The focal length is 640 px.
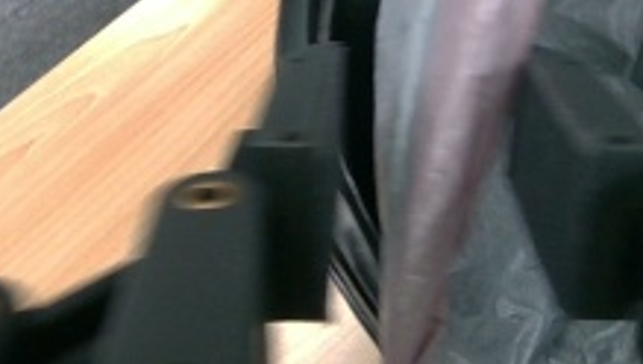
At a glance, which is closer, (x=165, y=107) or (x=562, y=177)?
(x=562, y=177)

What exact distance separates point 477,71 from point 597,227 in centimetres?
3.4

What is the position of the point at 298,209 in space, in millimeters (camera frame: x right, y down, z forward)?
(-3, 4, 85)

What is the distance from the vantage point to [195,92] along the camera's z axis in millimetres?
465

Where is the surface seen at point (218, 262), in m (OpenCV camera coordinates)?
(-0.010, 0.008, 0.068)

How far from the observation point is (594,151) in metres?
0.076

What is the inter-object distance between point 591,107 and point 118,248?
0.383m

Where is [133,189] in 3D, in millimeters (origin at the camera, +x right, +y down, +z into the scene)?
(-124, 4, 442)

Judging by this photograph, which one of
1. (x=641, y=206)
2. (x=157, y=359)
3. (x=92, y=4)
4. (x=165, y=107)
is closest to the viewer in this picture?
(x=157, y=359)

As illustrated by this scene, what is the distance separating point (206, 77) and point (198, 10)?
0.205 feet

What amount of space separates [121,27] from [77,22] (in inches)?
34.07

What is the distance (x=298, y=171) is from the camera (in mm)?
84

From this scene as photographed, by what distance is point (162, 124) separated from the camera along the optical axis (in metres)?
0.458

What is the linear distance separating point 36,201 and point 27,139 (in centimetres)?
4.9

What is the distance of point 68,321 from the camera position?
7.5 cm

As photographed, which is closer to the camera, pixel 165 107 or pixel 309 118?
pixel 309 118

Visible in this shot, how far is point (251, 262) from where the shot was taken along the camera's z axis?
0.068 m

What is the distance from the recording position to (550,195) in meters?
0.088

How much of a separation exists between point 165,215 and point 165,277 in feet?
0.037

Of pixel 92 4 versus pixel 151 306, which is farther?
pixel 92 4

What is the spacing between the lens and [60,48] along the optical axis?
125.1cm

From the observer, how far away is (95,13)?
127.5 centimetres

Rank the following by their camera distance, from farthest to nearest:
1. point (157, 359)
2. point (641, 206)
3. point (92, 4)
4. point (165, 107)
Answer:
point (92, 4) → point (165, 107) → point (641, 206) → point (157, 359)
